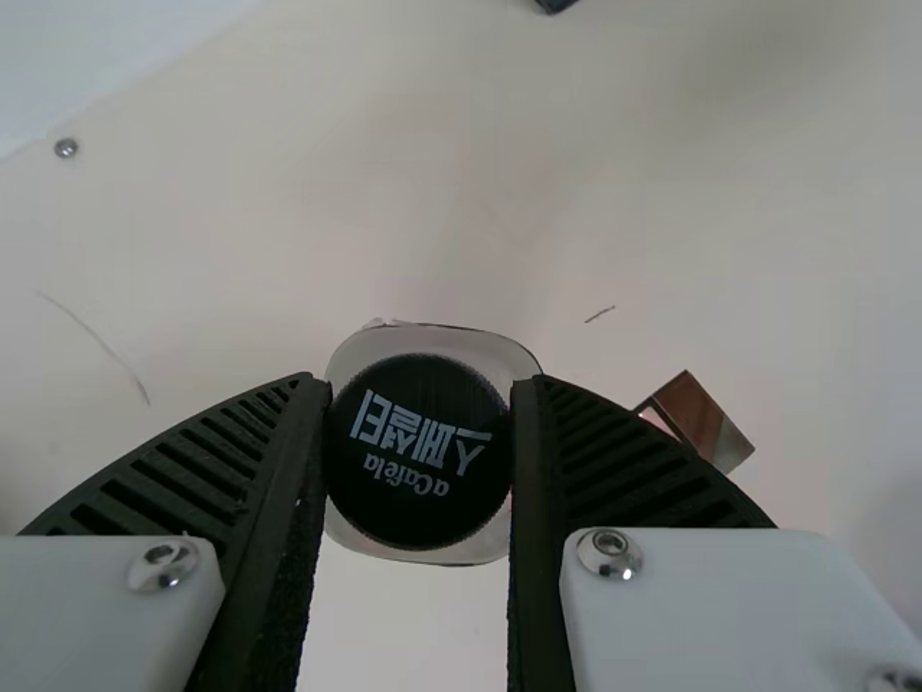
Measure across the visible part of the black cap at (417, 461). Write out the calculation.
Physical size ≈ 3.8 cm
Endpoints: (417, 355), (417, 548)
Apparent size = 548 - 355 = 193 px
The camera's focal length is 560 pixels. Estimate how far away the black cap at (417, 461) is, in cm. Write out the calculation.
Depth = focal length · physical size / apparent size = 560 · 3.8 / 193 = 11.0 cm
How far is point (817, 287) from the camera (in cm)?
34.4
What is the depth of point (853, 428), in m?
0.32
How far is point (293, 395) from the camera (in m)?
0.12
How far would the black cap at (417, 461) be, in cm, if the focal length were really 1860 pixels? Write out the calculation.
Depth = focal length · physical size / apparent size = 1860 · 3.8 / 193 = 36.6 cm
